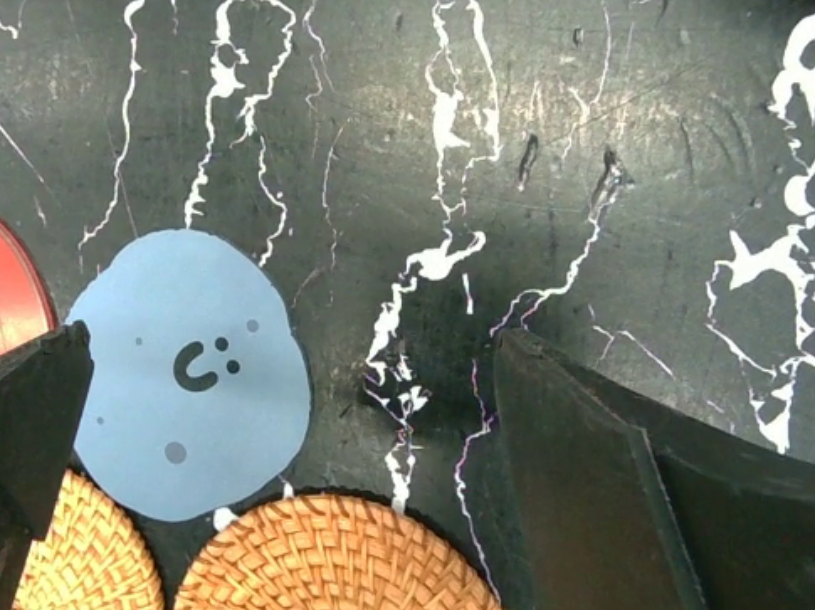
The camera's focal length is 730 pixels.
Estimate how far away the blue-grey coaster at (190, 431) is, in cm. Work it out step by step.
Real span ≈ 8.7 cm
Edges: (181, 231), (199, 515)
Span in the image = √((199 - 181)² + (515 - 231)²) = 285 px
Distance = focal length × real span / span in the image = 730 × 8.7 / 285 = 22.3 cm
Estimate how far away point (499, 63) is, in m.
0.196
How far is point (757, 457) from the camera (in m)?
0.080
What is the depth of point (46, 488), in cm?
12.6
